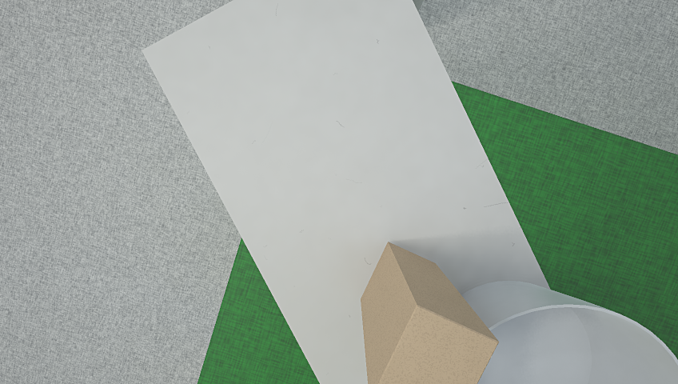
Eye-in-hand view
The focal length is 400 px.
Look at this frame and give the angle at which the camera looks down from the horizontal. Approximately 85°.
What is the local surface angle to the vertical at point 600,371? Approximately 9°.
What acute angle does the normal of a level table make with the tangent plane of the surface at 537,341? Approximately 90°.
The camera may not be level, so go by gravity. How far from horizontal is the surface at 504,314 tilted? Approximately 83°.
